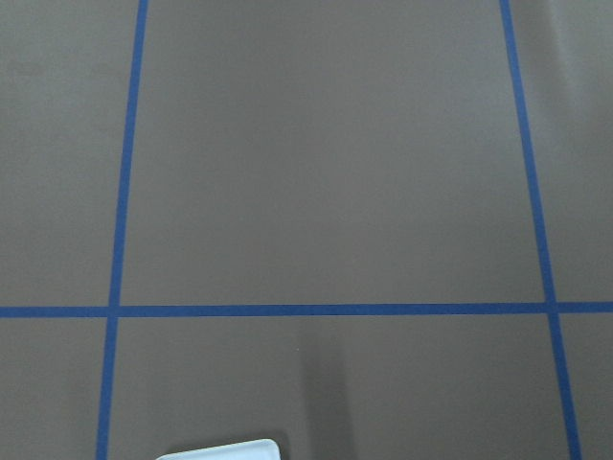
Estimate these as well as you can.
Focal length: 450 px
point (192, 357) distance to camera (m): 0.394
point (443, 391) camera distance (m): 0.387
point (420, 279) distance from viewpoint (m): 0.413
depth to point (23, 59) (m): 0.471
